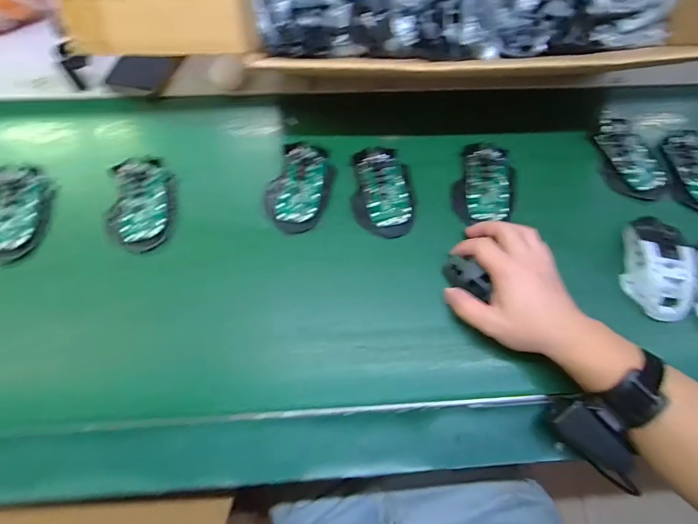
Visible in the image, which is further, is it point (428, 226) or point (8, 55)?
point (8, 55)

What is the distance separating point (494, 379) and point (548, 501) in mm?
242

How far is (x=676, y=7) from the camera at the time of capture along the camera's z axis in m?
0.424

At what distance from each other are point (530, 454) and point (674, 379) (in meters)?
0.141

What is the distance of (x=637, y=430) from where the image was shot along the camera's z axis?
33.9 cm

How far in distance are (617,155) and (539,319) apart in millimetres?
267

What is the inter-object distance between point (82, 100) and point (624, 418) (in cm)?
69.9

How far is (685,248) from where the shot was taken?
40.9cm

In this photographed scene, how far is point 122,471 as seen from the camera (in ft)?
1.262

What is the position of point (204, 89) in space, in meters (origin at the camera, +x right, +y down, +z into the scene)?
(-0.190, -0.230, 0.534)

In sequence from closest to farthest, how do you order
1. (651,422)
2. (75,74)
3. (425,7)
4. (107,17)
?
(651,422) → (107,17) → (425,7) → (75,74)

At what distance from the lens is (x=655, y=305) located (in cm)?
40.6

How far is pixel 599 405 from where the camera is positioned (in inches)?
13.74

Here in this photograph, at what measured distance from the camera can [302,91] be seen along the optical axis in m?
0.545

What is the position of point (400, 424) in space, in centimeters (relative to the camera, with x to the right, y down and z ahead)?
(5.0, 15.2, 39.3)

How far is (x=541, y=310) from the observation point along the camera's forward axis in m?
0.365

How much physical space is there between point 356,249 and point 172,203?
218 millimetres

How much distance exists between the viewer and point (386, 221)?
0.457 meters

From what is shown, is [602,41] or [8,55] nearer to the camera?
[602,41]

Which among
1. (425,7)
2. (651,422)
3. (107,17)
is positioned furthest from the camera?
(425,7)

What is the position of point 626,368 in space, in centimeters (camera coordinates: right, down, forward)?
(23.4, 8.8, 33.6)
